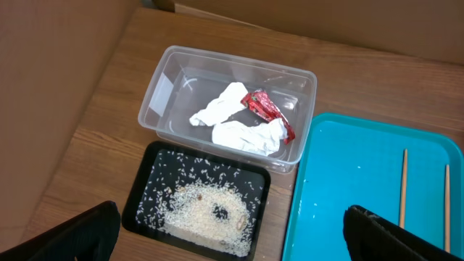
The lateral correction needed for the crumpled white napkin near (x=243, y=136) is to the right.
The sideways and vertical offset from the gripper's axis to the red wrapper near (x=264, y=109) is 0.07 m to the right and 0.11 m down.
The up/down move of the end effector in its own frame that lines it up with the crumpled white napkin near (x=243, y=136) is 0.16 m down.
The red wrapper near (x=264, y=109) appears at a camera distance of 0.51 m.
